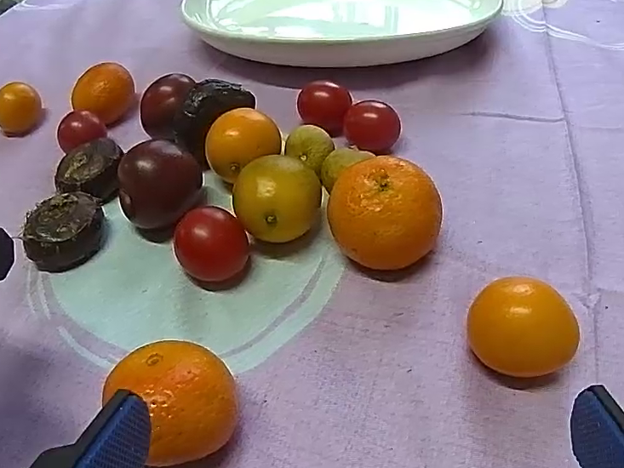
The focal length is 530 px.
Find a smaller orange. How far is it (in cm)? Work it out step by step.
Pixel: (523, 328)
Opposite edges: (523, 277), (523, 377)
Apparent size = 377 - 277 = 100 px
True size: about 3.3 cm
Depth = focal length * true size / apparent size = 530 * 3.3 / 100 = 17.5 cm
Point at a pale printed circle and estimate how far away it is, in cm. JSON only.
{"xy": [130, 297], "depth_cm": 20.2}
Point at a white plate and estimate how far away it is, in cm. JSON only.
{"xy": [300, 8], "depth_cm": 42.2}
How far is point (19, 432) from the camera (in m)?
0.155
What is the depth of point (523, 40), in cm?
37.8
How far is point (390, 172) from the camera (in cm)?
19.9
